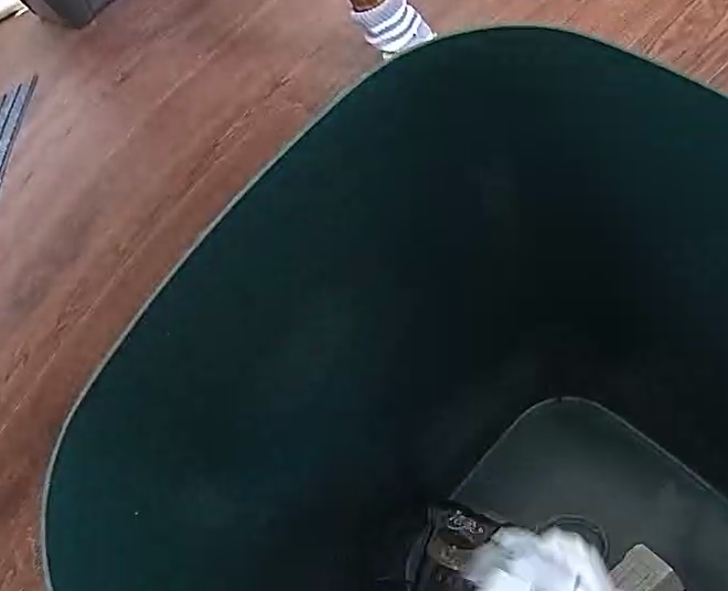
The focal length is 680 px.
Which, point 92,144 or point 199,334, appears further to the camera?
point 92,144

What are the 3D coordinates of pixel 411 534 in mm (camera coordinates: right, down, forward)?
(27, 143, 389)

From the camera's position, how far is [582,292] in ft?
1.005

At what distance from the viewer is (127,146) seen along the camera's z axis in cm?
71.1

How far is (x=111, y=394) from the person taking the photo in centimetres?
18.5

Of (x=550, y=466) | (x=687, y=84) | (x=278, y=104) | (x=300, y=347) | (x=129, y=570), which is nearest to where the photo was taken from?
(x=687, y=84)

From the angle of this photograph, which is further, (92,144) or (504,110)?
(92,144)

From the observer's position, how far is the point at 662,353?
0.299 meters

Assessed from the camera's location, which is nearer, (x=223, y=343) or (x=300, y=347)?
(x=223, y=343)

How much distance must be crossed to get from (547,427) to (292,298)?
9.35 inches

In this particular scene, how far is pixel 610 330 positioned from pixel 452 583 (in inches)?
6.70

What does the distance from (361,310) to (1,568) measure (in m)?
0.497

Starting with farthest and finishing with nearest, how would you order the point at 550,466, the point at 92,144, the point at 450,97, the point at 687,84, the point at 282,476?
1. the point at 92,144
2. the point at 550,466
3. the point at 282,476
4. the point at 450,97
5. the point at 687,84

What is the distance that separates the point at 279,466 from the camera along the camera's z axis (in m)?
0.270

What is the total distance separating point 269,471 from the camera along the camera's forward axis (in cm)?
26.4

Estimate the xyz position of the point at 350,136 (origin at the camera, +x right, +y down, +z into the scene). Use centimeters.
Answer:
(-0.5, -4.9, 20.4)

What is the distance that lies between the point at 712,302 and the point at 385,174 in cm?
12.9

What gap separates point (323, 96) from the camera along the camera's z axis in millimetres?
631

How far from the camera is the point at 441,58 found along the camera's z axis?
7.85 inches

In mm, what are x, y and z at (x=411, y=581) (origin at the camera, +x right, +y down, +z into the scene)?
(26, 169, 378)

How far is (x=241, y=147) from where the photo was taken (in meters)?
0.637

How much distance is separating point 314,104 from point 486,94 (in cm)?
44.3

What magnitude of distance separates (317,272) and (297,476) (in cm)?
10.1
